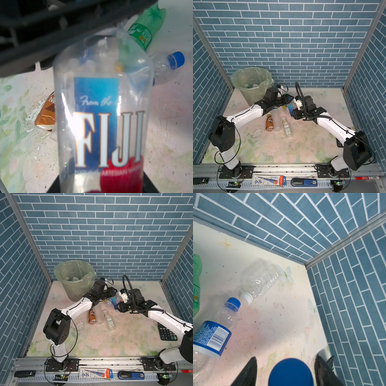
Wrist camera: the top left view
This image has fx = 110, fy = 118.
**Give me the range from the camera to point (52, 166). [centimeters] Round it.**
It's about 29 cm away.

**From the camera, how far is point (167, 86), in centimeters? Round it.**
Looks like 24 cm.

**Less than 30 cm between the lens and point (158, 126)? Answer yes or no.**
yes

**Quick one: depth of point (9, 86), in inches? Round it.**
18 in, roughly.

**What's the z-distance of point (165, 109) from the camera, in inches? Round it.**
About 9 in from the camera.

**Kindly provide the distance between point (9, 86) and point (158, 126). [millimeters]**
I get 545 mm.

